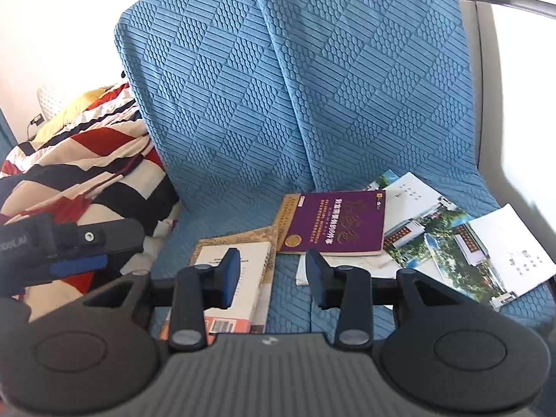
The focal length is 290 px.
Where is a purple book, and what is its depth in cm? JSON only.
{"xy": [338, 224], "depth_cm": 48.4}
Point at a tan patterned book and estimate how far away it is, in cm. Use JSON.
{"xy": [251, 236], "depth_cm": 53.8}
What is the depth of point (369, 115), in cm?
47.4
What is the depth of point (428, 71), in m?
0.407
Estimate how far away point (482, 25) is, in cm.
38.5
